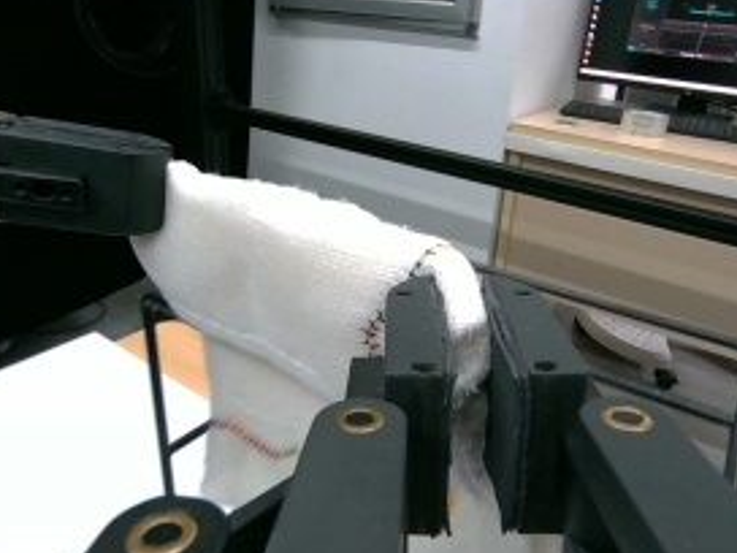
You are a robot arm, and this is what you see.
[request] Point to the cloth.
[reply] [283, 280]
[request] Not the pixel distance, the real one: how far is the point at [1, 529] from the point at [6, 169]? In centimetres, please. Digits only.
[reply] 39.4
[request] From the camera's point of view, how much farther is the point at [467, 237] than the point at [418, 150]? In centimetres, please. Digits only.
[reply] 33.4
